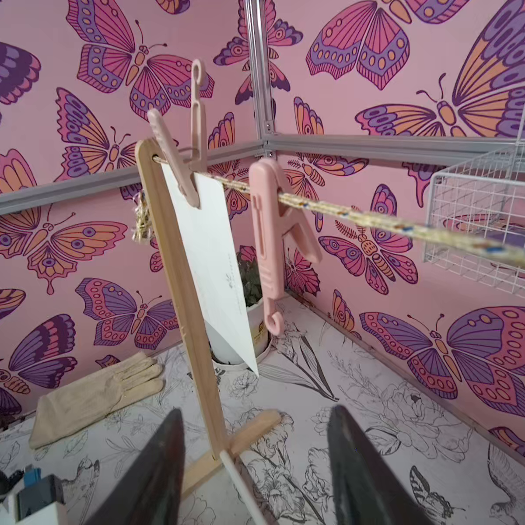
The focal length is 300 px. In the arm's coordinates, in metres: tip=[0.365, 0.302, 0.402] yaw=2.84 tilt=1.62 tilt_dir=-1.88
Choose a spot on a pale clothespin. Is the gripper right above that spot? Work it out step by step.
Pale clothespin: at (276, 221)
Going straight down, the gripper lands: below the picture
Offset right in the picture: about 0.014 m
Offset up in the picture: about 0.053 m
Picture right, in the arm's axes = (cos(yaw), sin(yaw)) = (cos(2.84), sin(2.84)) = (-0.955, 0.297)
Picture up, in the arm's axes = (-sin(yaw), cos(yaw)) = (-0.297, -0.955)
Move = offset right * picture right + offset up * picture up = 0.014 * (-0.955, 0.297) + 0.053 * (-0.297, -0.955) = (-0.029, -0.046) m
New position = tip + move = (0.365, 0.302) + (-0.029, -0.046) = (0.336, 0.256) m
Distance to move = sqrt((-0.029)^2 + (-0.046)^2) = 0.054 m
Lined up (within 0.02 m)? 0.054 >= 0.02, so no
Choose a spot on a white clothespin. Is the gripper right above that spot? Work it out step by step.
White clothespin: at (183, 168)
Going straight down, the gripper lands: below the picture
Offset right in the picture: about -0.038 m
Offset up in the picture: about 0.118 m
Picture right, in the arm's axes = (cos(yaw), sin(yaw)) = (cos(2.84), sin(2.84)) = (-0.955, 0.297)
Picture up, in the arm's axes = (-sin(yaw), cos(yaw)) = (-0.297, -0.955)
Move = offset right * picture right + offset up * picture up = -0.038 * (-0.955, 0.297) + 0.118 * (-0.297, -0.955) = (0.001, -0.124) m
New position = tip + move = (0.365, 0.302) + (0.001, -0.124) = (0.366, 0.178) m
Distance to move = sqrt(0.001^2 + (-0.124)^2) = 0.124 m
Lined up (within 0.02 m)? 0.124 >= 0.02, so no
